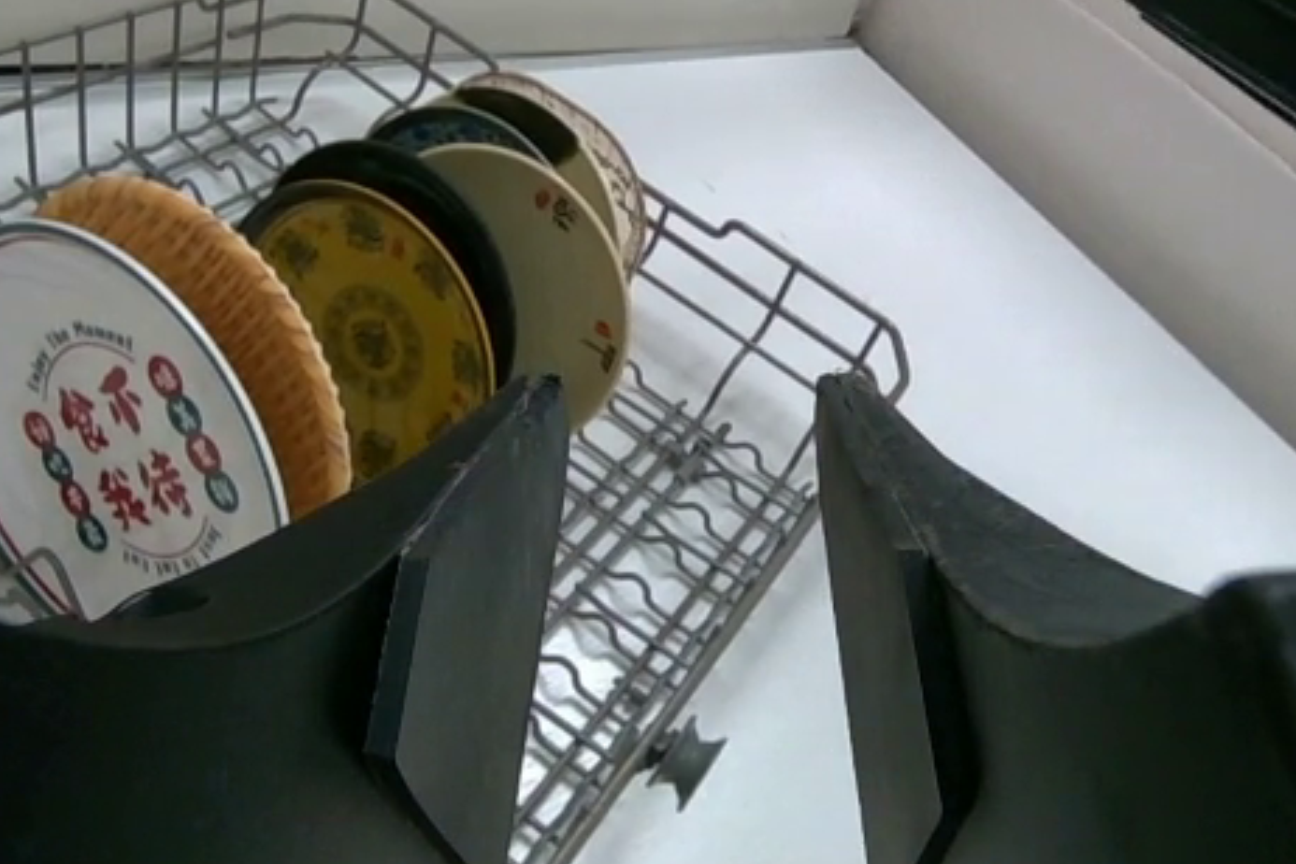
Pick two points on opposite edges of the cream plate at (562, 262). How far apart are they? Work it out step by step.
Physical size: about 12.8 cm
Edges: (488, 145), (606, 397)
Size in pixels = sqrt((606 - 488)^2 + (397 - 145)^2) = 278 px
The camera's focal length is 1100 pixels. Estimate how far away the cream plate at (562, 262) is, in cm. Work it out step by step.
Distance from the camera = focal length * physical size / size in pixels = 1100 * 12.8 / 278 = 50.6 cm
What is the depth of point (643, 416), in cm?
60.6
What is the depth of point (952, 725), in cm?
6.2
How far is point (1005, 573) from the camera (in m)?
0.078
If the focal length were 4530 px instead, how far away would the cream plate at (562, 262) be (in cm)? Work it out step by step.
Distance from the camera = focal length * physical size / size in pixels = 4530 * 12.8 / 278 = 208.6 cm
